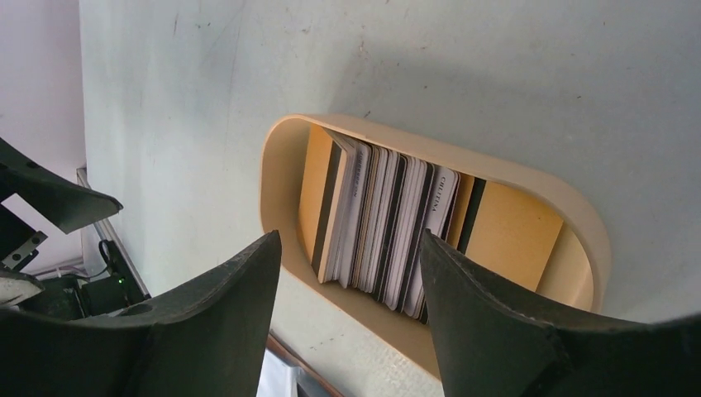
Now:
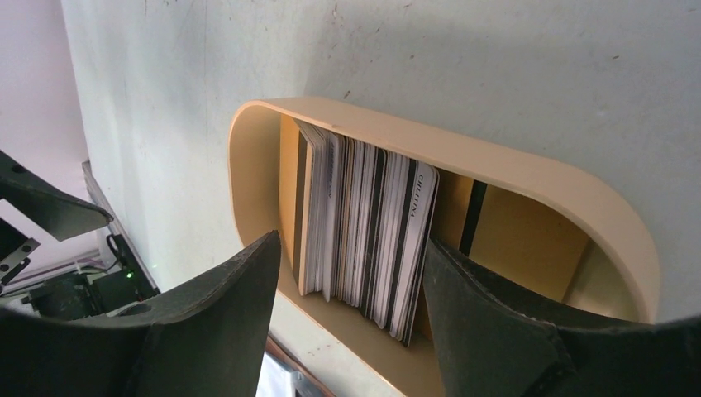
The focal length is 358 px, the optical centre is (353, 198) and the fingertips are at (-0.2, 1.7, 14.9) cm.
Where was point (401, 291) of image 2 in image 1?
[418, 275]
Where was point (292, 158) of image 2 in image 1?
[321, 164]
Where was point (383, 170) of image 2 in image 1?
[403, 174]
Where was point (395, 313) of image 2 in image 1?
[413, 294]
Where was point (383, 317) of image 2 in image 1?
[394, 301]
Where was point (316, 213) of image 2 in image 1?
[342, 210]
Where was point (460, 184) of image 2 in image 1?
[467, 184]
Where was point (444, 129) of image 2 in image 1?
[451, 144]
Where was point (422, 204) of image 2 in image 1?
[444, 201]
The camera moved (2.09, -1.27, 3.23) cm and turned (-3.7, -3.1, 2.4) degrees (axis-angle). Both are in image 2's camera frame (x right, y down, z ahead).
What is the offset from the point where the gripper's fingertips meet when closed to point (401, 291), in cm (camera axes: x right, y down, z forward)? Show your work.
In image 1: (418, 275)
Lens distortion: small
Corrected for the turn = (418, 275) rotated by (3.7, 3.1, -2.4) degrees = (440, 249)
Parallax in y = 249 - 291 = -42 px
Pixels from centre = 249 - 198 = 51 px
Depth = (focal length × move down - pixels from centre × move ahead) / parallax = (358 × (-1.27) - 51 × 3.23) / (-42) = (-454.66 - 164.73) / (-42) = -619.39 / (-42) = 14.7 cm
Right of the camera = (x - centre x) × depth / focal length = (401 - 353) × 14.7 / 358 = 2.0 cm
Down from the camera = (y - centre y) × depth / focal length = (291 - 198) × 14.7 / 358 = 3.8 cm
From the fingertips = (right, down, depth) - fingertips = (2.0, 3.8, 14.7) - (-0.2, 1.7, 14.9) = (2.2, 2.1, -0.2) cm
Between the fingers? maybe
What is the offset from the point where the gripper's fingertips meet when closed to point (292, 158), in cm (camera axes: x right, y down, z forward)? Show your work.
In image 1: (321, 164)
Lens distortion: small
Corrected for the turn = (321, 164) rotated by (3.7, 3.1, -2.4) degrees = (338, 142)
Parallax in x = 338 - 292 = 46 px
Pixels from centre = 338 - 353 = -15 px
Depth = (focal length × move right - pixels from centre × move ahead) / parallax = (358 × 2.09 - (-15) × 3.23) / 46 = (748.22 - (-48.45)) / 46 = 796.67 / 46 = 17.3 cm
Right of the camera = (x - centre x) × depth / focal length = (292 - 353) × 17.3 / 358 = -2.9 cm
Down from the camera = (y - centre y) × depth / focal length = (158 - 198) × 17.3 / 358 = -1.9 cm
From the fingertips = (right, down, depth) - fingertips = (-2.9, -1.9, 17.3) - (-0.2, 1.7, 14.9) = (-2.7, -3.6, 2.4) cm
Between the fingers? no
